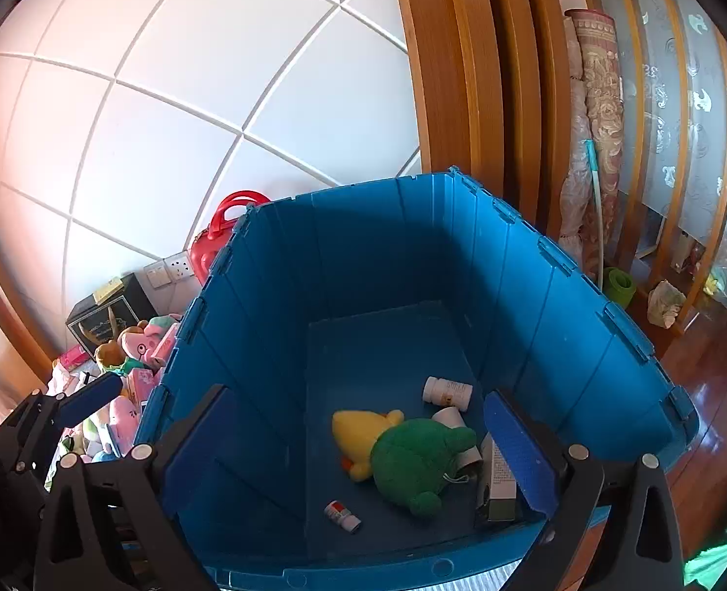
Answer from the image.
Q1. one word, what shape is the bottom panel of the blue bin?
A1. rectangular

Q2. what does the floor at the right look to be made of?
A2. glossy reddish-brown wood

Q3. How far does the white bottle seen at <448, 392> sit from the spot seen at <498, 484>?
A3. 0.183 metres.

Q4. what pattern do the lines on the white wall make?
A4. Grey lines cross diagonally to form a diamond grid.

